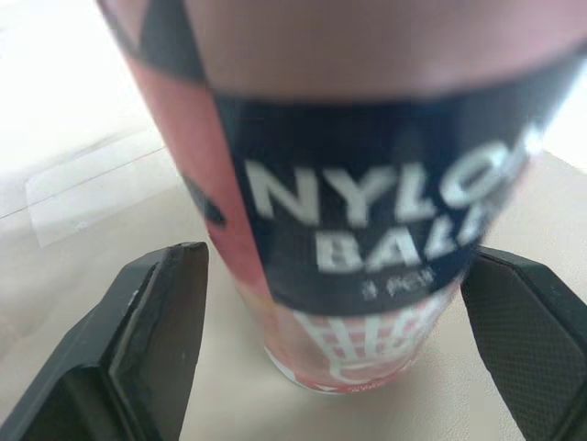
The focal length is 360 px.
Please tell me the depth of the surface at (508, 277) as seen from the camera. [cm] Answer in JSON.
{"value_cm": 7.2}

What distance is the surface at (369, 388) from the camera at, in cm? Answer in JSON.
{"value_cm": 9.1}

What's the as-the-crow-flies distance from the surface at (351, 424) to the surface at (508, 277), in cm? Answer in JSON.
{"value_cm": 5.1}

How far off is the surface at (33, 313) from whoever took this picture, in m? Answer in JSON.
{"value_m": 0.120}

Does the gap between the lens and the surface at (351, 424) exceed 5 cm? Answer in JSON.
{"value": true}

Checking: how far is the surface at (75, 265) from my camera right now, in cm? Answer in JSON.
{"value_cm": 13.4}

